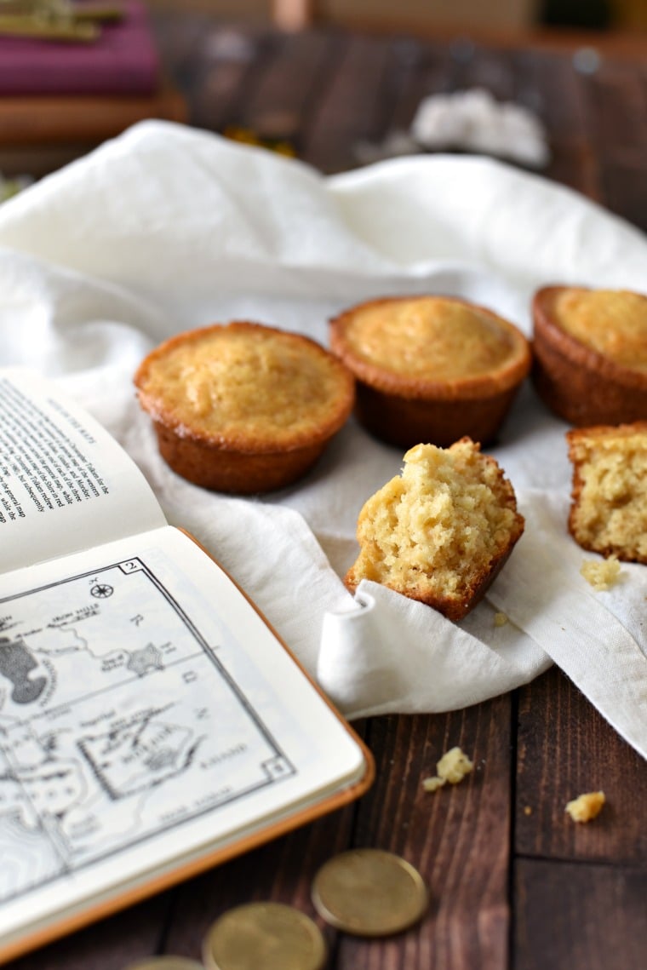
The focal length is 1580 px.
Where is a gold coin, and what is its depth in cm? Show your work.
Location: (369, 892)
Edges: (312, 887), (428, 898)
Size in pixels = √((428 - 312)² + (898 - 887)²) = 117 px
Real size ≈ 2.4 cm
Distance from the camera = focal length · real size / size in pixels = 1580 · 2.4 / 117 = 32.4 cm
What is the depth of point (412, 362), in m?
0.44
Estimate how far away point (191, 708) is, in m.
0.35
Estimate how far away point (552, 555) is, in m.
0.40
